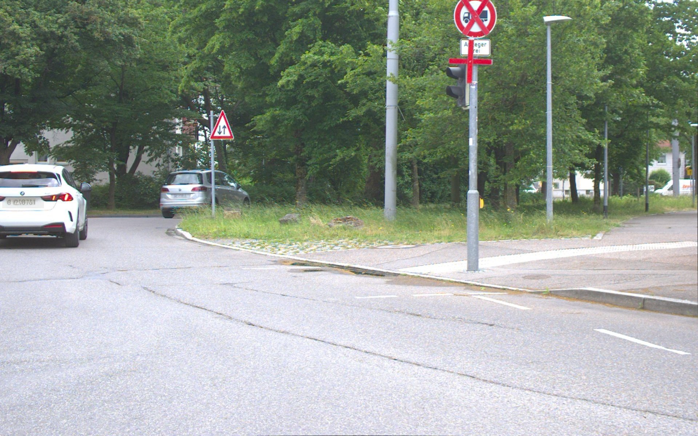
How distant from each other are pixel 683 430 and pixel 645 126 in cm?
3990

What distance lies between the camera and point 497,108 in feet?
81.2

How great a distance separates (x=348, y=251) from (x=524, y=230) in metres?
3.77

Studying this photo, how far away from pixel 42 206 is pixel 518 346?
486 inches

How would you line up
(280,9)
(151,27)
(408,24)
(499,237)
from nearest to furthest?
(499,237) < (408,24) < (280,9) < (151,27)

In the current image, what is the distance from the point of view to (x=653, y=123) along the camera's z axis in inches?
2062

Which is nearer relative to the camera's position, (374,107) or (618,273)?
(618,273)

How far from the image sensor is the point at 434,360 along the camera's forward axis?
31.9 ft

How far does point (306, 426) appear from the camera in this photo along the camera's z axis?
23.4 feet

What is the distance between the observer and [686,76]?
42.5m

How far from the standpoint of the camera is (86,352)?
998cm

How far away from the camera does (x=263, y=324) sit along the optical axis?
38.9ft

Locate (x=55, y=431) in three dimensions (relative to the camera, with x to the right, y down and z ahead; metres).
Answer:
(-1.65, 1.22, 7.05)

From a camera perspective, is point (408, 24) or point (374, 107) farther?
point (374, 107)

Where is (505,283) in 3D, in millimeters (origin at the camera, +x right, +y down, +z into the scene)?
(2014, 888, 15790)

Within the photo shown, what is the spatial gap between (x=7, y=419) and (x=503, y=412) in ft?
9.75

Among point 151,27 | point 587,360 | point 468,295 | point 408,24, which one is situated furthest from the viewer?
point 151,27

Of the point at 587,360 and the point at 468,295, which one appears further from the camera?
the point at 468,295

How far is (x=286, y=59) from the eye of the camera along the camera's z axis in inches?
1198

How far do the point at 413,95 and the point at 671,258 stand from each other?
1243 centimetres

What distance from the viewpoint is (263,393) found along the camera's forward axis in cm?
810

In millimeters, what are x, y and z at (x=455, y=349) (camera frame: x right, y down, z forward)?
(907, 1121, 10364)

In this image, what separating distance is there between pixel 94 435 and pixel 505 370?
3466 millimetres
